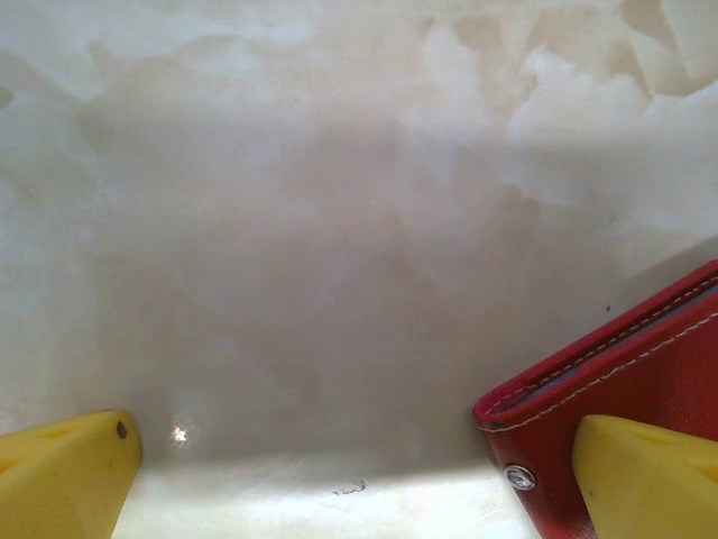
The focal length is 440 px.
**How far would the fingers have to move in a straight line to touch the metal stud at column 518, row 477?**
3.9 centimetres.

